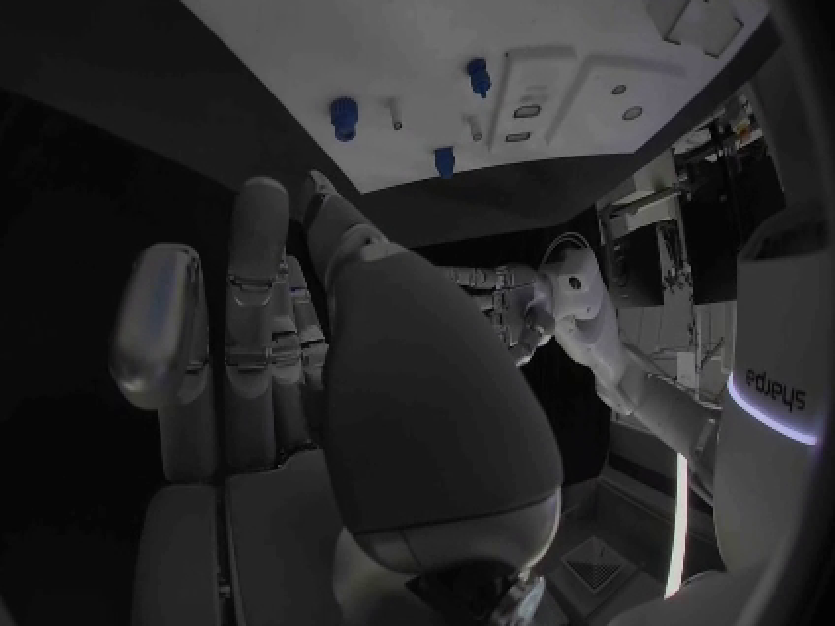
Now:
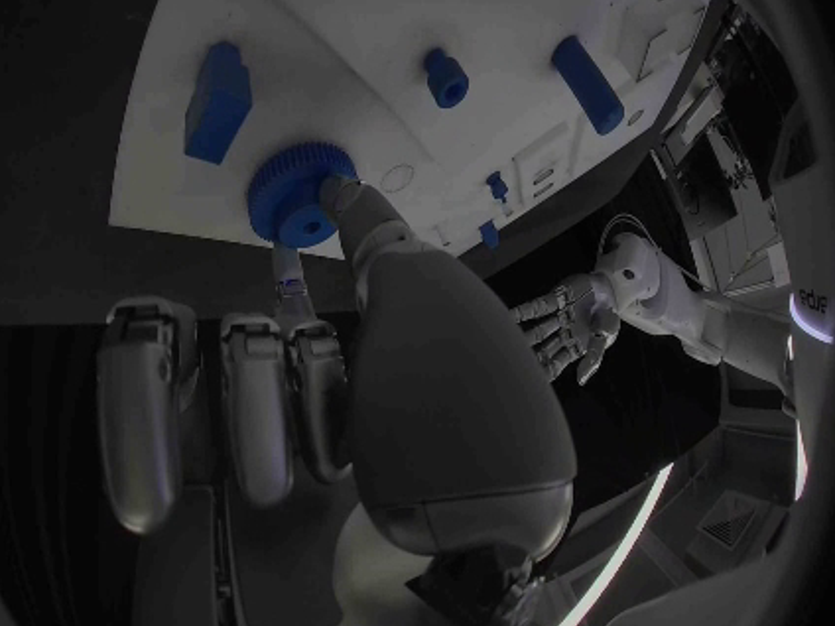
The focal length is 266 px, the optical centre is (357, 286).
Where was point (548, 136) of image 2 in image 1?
[552, 51]
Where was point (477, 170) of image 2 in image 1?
[465, 33]
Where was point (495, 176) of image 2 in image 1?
[480, 63]
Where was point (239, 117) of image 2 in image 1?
moved
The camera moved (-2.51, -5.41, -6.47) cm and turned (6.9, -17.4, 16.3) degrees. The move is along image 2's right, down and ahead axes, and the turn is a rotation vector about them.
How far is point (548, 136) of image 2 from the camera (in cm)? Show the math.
Match in image 1: (552, 51)
Lens distortion: too large to triangulate
Depth ≈ 16.4 cm
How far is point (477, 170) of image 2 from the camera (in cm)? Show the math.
Match in image 1: (465, 33)
Lens distortion: too large to triangulate
Depth ≈ 18.3 cm
